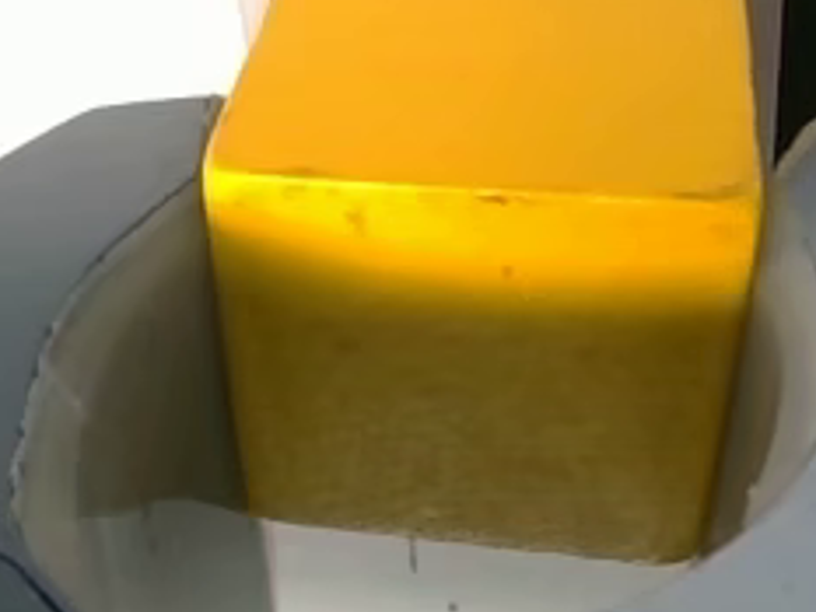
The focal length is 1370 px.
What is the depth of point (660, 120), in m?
0.100
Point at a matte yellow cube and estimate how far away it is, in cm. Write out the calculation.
Position in the image: (485, 166)
Opposite edges: (210, 238), (753, 248)
Size in the image = sqrt((753 - 210)^2 + (248 - 238)^2) = 543 px
Physical size ≈ 3.8 cm
Depth = focal length * physical size / size in the image = 1370 * 3.8 / 543 = 9.6 cm
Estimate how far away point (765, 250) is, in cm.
9.5
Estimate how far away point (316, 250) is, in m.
0.101
